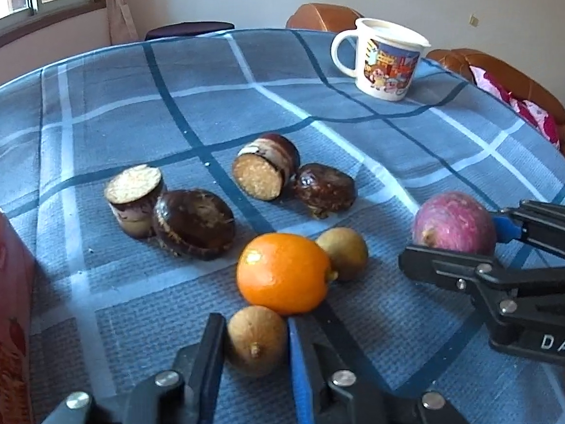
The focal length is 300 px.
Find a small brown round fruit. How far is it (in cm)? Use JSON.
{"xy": [255, 339], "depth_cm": 10.4}
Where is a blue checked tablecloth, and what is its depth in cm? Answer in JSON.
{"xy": [168, 119], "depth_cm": 24.5}
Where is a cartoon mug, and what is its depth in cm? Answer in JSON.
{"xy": [386, 60], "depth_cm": 28.5}
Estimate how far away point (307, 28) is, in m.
1.139
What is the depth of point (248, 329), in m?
0.106
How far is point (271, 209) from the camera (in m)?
0.179
